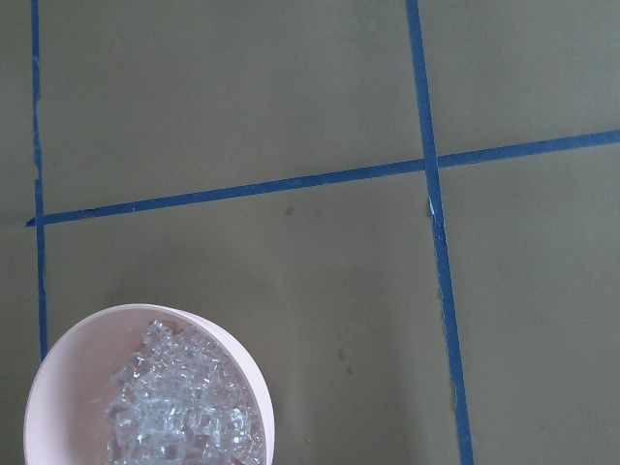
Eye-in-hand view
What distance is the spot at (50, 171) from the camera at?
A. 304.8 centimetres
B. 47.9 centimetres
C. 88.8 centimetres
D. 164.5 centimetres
B.
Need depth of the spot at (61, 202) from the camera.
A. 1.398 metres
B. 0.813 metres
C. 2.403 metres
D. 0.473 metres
D.
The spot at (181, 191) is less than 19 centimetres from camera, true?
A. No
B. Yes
A.
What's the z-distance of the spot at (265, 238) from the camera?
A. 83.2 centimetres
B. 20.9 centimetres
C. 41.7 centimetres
C.
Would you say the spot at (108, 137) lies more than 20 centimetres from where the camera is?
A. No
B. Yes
B.
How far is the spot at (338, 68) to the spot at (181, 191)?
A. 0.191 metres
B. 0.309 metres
A.
